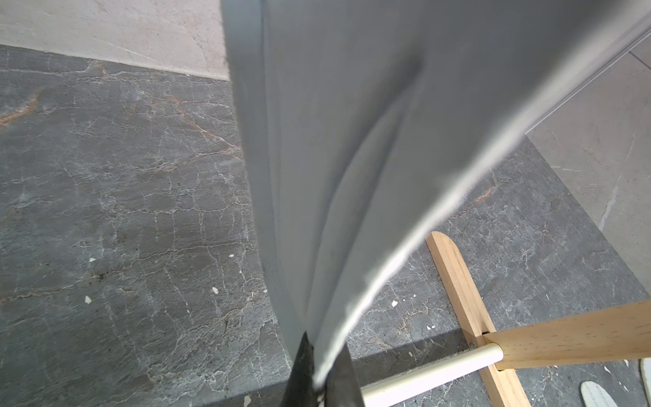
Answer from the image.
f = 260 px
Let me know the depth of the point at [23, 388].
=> Looks like 5.2 in.
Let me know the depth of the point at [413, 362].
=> Looks like 8.6 in.
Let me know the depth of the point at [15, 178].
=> Looks like 7.0 in.
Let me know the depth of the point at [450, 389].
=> Looks like 8.6 in.
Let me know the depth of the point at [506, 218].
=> Looks like 14.8 in.
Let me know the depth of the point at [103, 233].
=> Looks like 7.1 in.
